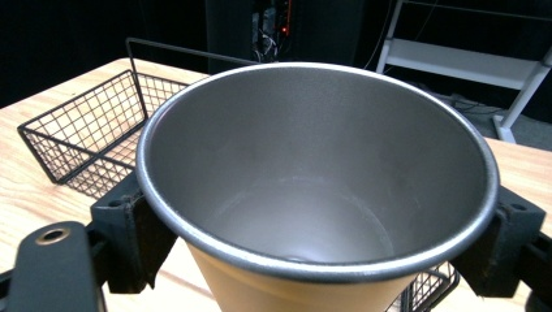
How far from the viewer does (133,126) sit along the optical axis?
0.39m

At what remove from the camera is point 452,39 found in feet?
5.35

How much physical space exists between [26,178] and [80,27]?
0.97 metres

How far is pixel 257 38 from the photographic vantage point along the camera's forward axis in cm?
169.3

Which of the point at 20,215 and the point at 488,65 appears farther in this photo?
the point at 488,65

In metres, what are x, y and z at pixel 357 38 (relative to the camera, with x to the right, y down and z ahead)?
(0.413, -0.594, 1.424)

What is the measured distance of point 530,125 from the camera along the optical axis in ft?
5.27

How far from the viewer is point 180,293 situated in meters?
0.22

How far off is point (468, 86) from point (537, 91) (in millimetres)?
339

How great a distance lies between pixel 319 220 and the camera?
0.419ft

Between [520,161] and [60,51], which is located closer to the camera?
[520,161]

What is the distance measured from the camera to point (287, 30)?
6.233 feet

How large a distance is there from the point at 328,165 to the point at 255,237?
4.5cm

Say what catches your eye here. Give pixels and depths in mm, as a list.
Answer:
- cup (313,189): 126 mm

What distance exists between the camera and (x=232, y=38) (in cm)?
149.0

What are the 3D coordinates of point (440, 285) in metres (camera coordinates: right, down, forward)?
(0.098, 0.077, 0.166)

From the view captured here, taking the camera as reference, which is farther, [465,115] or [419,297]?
[465,115]

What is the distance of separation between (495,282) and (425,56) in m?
1.72
